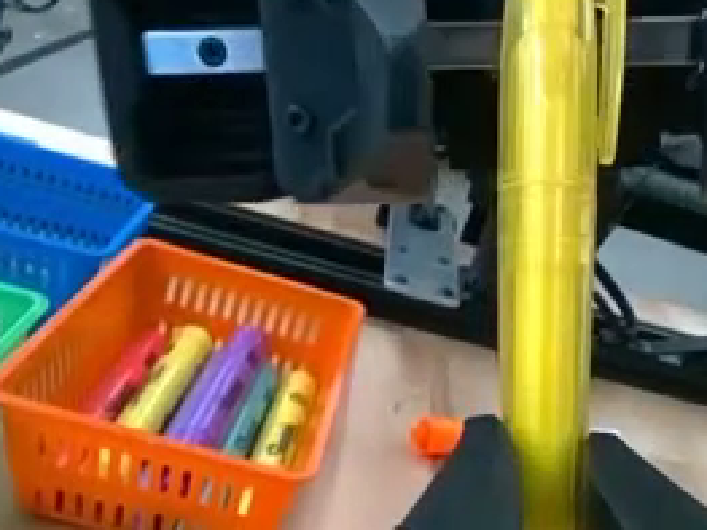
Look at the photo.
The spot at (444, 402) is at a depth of 475 mm.
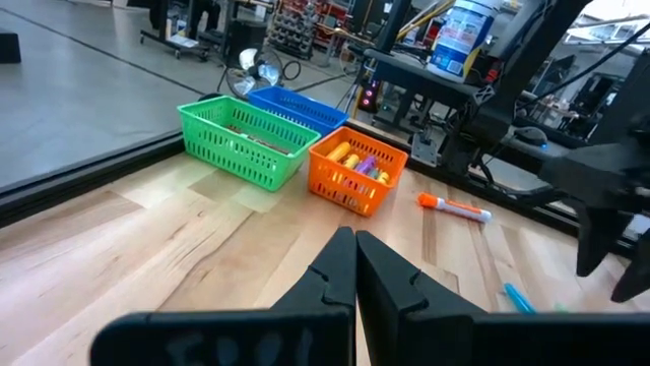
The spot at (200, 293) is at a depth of 242 mm.
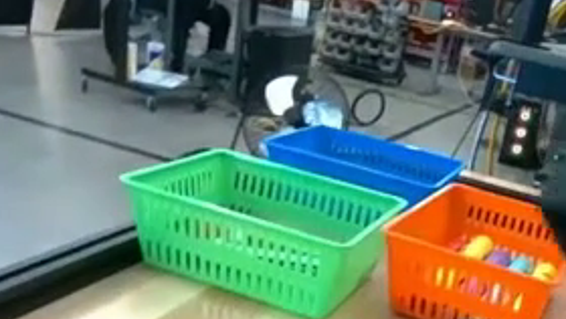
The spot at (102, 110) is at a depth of 4057 mm.
